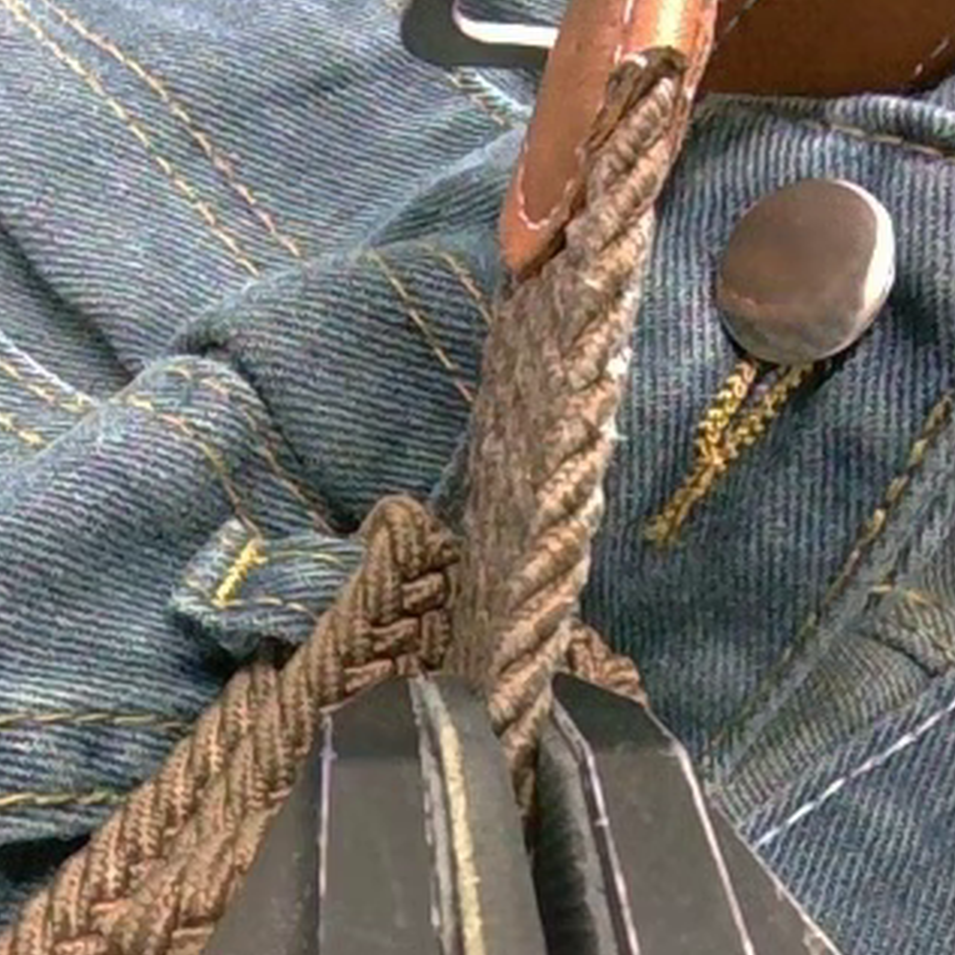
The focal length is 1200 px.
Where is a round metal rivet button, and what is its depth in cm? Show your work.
Location: (805, 281)
Edges: (805, 182), (805, 363)
Size in the image = 363 − 182 = 181 px
Physical size ≈ 1.5 cm
Depth = focal length × physical size ÷ size in the image = 1200 × 1.5 ÷ 181 = 9.9 cm
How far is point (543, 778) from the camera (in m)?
0.077
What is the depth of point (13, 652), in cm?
10.7
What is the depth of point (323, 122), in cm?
15.2
